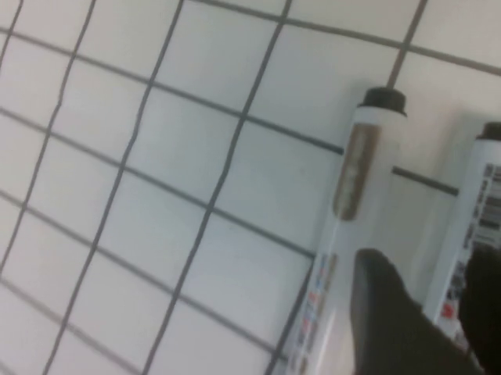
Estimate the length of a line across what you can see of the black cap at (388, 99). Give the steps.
Actual size ≈ 1.3 cm
Opposite edges: (364, 95), (404, 103)
Apparent size = √((404 - 364)² + (103 - 95)²) = 41 px
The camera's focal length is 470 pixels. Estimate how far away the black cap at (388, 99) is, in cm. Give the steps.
Depth = focal length × actual size / apparent size = 470 × 1.3 / 41 = 14.9 cm
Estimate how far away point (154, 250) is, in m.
0.202
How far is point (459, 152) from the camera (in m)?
0.154
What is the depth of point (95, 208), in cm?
21.7
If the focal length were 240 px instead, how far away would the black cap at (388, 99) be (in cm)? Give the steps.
Depth = focal length × actual size / apparent size = 240 × 1.3 / 41 = 7.6 cm
